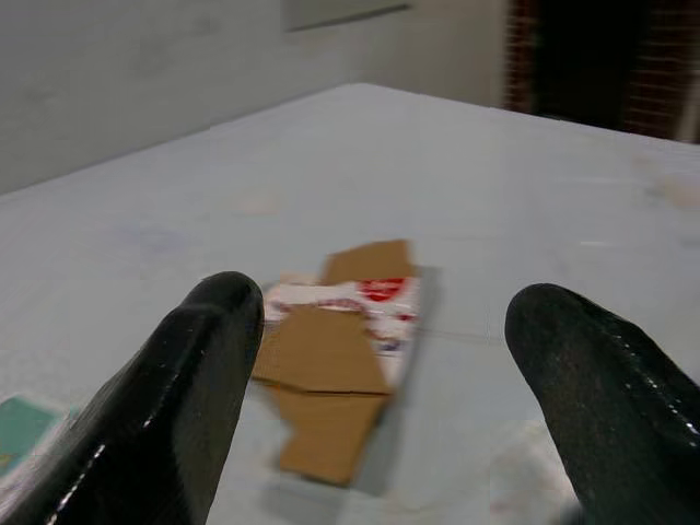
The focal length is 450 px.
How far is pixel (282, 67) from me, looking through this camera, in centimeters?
Estimated at 85.5 centimeters.

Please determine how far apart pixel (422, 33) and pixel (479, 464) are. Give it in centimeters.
Estimated: 94.6 centimeters.

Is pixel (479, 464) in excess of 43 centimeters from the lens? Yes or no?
no

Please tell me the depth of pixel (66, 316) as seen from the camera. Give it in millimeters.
Close to 361 millimeters.

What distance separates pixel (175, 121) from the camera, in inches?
About 33.1 inches.

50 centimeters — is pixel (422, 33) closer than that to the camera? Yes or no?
no

